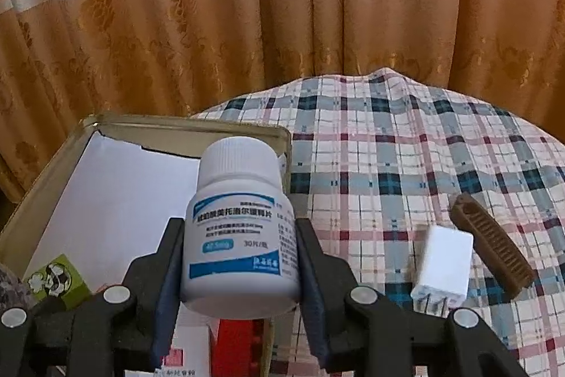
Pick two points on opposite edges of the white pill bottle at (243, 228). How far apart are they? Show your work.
Actual span: about 3.2 cm
Opposite edges: (185, 228), (295, 228)
Span in the image = 295 - 185 = 110 px
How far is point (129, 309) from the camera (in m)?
0.07
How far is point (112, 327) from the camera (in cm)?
6.6
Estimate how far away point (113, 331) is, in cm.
6.7
